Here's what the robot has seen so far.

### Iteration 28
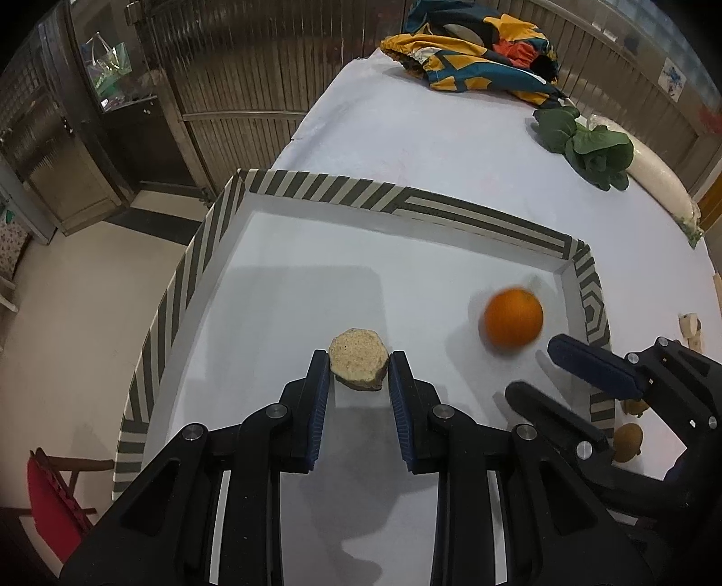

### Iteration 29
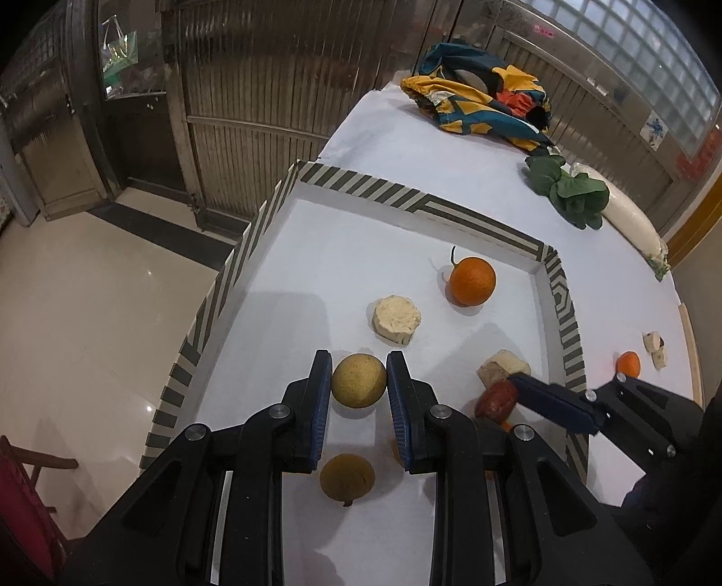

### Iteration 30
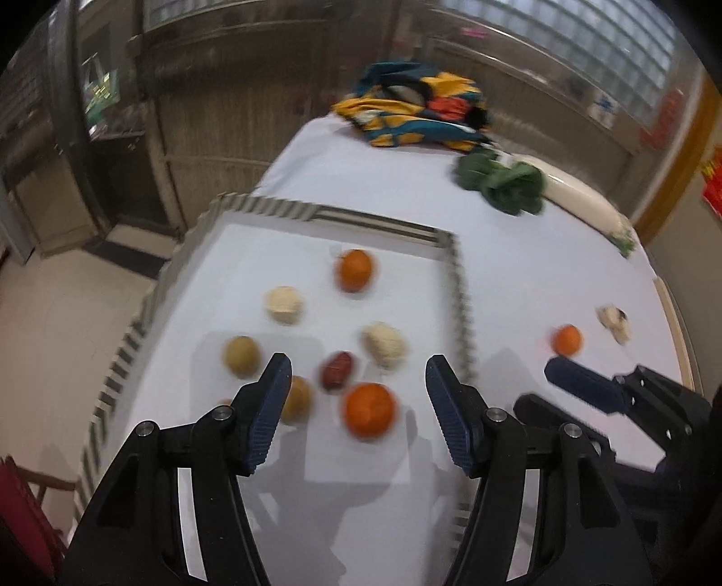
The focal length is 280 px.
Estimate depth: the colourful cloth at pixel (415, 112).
39.3 centimetres.
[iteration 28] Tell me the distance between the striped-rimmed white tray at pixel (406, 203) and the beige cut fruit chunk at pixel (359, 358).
Just about 8.6 centimetres.
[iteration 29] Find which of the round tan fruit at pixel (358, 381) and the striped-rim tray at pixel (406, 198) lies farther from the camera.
The striped-rim tray is further away.
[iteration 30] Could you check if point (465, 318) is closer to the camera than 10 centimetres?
no
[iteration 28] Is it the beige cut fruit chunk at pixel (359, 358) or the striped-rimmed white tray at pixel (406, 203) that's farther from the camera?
It's the striped-rimmed white tray.
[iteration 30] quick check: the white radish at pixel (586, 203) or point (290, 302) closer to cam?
Point (290, 302) is the nearer one.
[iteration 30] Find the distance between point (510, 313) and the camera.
Around 23.6 centimetres.
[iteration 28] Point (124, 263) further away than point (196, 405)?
yes
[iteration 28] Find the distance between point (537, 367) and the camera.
Depth: 13.0 centimetres.
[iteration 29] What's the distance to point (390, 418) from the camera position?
About 13.6 centimetres.
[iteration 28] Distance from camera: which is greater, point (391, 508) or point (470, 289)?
That's point (470, 289).
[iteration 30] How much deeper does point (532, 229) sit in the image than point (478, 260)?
The gap is 6.3 centimetres.
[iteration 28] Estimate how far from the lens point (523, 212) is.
Roughly 18.4 centimetres.
